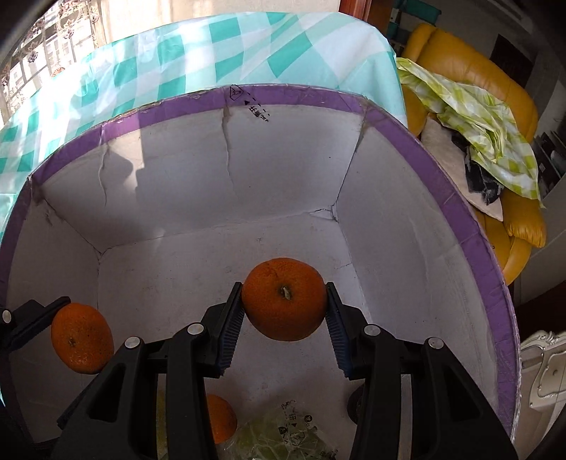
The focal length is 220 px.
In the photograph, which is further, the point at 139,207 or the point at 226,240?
the point at 226,240

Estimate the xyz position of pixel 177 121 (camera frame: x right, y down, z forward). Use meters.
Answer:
(-0.062, -0.066, 0.103)

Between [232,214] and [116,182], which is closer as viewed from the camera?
[116,182]

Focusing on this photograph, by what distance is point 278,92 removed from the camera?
0.103 meters

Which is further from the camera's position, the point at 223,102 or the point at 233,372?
the point at 233,372

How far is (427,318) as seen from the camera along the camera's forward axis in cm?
9.9

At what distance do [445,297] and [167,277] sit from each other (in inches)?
7.63

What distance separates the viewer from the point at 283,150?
136 millimetres

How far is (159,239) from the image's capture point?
17.3 centimetres

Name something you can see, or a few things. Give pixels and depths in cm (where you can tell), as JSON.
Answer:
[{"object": "larger orange", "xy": [283, 299], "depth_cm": 9.4}, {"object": "teal-and-white checked tablecloth", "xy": [177, 57]}, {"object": "yellow armchair", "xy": [512, 88]}, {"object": "box floor", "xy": [198, 262], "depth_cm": 16.9}]

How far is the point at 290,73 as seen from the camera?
177 mm

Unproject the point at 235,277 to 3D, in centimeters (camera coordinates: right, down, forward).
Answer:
(-3.9, 3.4, 16.6)

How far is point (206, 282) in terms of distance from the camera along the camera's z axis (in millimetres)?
162

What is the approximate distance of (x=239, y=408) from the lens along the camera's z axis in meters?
0.118

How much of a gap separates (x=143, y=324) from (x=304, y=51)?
0.289 metres

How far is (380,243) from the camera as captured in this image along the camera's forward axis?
0.454 ft

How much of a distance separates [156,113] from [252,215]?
0.370 ft

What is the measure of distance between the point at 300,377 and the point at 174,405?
116 mm
